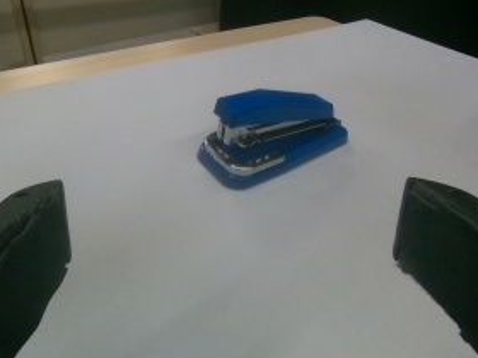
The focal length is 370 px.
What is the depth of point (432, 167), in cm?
31.1
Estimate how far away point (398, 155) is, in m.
0.321
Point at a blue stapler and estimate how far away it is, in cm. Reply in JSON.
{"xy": [279, 128], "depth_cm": 29.4}
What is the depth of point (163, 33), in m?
1.694
